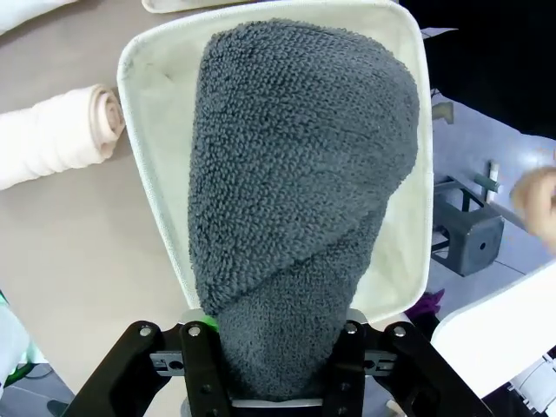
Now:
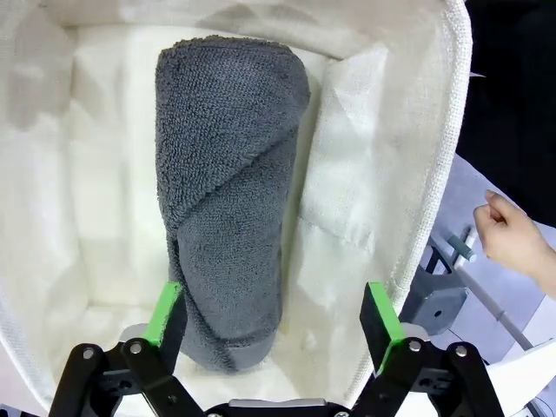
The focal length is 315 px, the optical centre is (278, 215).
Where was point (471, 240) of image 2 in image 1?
[494, 173]
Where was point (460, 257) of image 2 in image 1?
[489, 192]
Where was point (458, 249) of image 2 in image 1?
[485, 185]
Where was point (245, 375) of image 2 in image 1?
hidden
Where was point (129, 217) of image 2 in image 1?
hidden
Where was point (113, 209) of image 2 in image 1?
hidden
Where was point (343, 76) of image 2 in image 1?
hidden
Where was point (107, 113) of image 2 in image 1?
hidden
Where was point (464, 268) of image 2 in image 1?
[495, 201]
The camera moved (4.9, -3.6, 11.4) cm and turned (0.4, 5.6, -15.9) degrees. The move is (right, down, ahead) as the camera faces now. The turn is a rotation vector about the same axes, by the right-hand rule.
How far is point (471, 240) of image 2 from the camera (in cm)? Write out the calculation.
In image 1: (494, 173)
Lens distortion: too large to triangulate
Estimated depth ≈ 153.5 cm
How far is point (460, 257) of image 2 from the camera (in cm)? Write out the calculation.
In image 1: (489, 192)
Lens distortion: too large to triangulate
Estimated depth ≈ 152.6 cm
